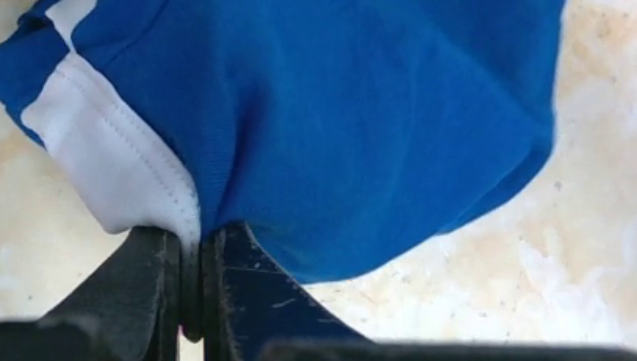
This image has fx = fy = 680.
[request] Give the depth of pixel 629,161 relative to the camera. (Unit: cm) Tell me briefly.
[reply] Roughly 31.2 centimeters from the viewpoint.
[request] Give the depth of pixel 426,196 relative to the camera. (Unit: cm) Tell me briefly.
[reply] Roughly 22.2 centimeters from the viewpoint.
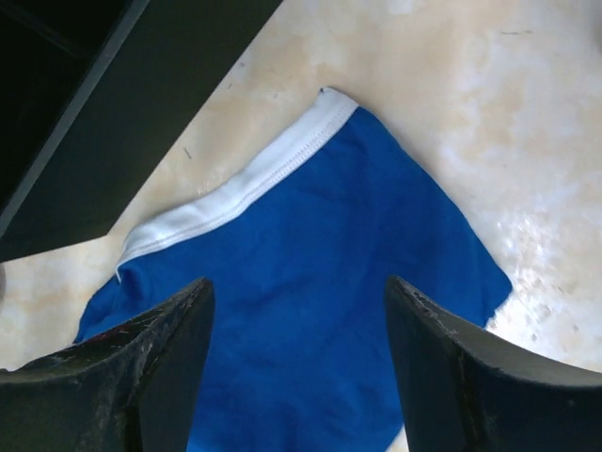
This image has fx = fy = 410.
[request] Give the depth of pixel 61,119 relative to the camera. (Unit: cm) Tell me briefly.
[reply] Roughly 15.5 centimeters from the viewpoint.
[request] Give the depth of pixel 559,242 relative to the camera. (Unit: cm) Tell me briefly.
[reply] Roughly 18.1 centimeters from the viewpoint.
